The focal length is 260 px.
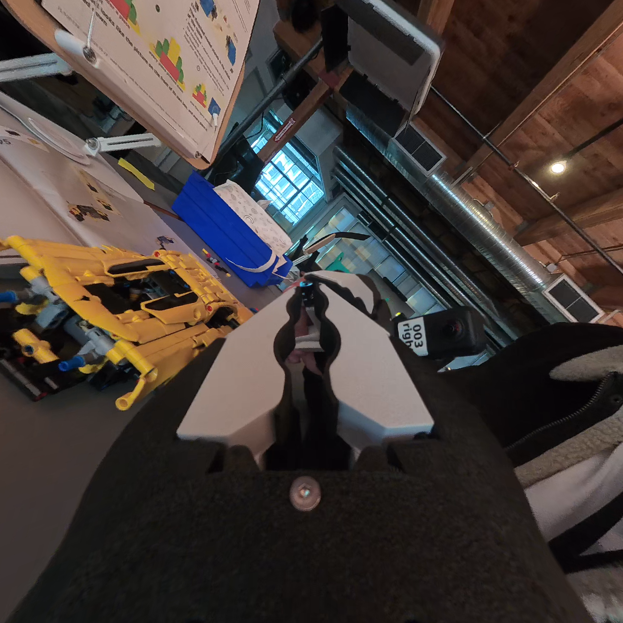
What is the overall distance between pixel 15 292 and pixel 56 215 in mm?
160

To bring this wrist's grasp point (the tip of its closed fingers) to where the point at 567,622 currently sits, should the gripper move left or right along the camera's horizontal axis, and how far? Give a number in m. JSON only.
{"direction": "right", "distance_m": 0.037}

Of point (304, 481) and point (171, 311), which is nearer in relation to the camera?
point (304, 481)

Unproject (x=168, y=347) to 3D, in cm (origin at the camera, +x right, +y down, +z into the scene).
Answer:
(-9.4, 2.4, 17.2)

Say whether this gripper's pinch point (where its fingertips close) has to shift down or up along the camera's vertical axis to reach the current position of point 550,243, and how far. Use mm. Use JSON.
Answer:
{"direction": "up", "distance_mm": 938}

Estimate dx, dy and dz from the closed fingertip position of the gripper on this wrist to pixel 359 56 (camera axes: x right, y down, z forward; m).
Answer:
(0.139, -0.719, 0.599)

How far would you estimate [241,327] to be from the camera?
0.327 ft

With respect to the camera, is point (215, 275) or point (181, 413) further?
point (215, 275)

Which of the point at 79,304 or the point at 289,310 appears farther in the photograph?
the point at 79,304

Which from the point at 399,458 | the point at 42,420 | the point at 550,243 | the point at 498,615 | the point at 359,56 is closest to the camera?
the point at 498,615

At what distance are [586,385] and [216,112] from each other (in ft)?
2.21

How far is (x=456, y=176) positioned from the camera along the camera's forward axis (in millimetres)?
3609

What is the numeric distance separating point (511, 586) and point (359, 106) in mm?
1072

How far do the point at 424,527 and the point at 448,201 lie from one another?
13.449 feet

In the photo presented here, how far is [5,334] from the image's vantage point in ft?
0.46

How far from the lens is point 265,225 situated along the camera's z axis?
2.430 ft

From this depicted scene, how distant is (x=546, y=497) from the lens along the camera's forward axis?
0.740 feet

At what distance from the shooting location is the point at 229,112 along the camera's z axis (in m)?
0.51

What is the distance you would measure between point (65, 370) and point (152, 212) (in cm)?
44.6

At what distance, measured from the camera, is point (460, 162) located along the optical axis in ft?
12.64

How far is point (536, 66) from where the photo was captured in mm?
2328

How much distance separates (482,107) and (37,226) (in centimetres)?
423.4

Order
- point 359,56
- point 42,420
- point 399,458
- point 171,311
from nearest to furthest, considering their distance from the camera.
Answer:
point 399,458, point 42,420, point 171,311, point 359,56

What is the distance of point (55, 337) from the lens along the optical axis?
157 millimetres

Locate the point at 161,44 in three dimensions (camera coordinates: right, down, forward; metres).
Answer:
(-0.197, -0.350, 0.342)

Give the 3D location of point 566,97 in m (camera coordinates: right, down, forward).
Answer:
(2.285, -1.918, 2.343)

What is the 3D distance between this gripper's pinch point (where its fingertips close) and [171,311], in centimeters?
10.6
